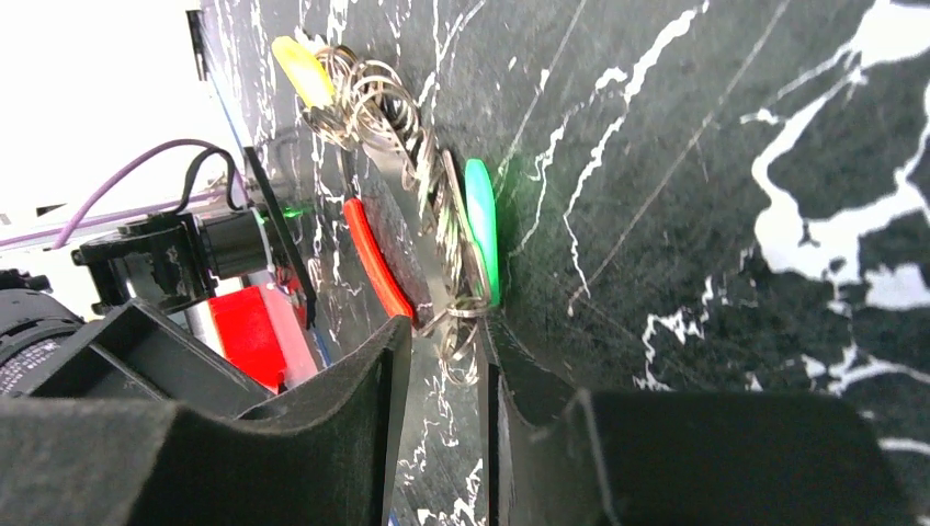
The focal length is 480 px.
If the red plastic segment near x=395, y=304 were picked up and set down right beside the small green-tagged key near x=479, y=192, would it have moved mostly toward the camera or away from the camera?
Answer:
toward the camera
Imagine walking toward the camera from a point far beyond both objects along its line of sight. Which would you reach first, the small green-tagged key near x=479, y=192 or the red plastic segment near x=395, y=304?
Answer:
the red plastic segment
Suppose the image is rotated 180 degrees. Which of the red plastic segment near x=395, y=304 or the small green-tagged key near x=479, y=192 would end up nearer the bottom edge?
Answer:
the small green-tagged key
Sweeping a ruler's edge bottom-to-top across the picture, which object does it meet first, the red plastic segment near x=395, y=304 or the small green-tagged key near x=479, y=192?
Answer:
the red plastic segment
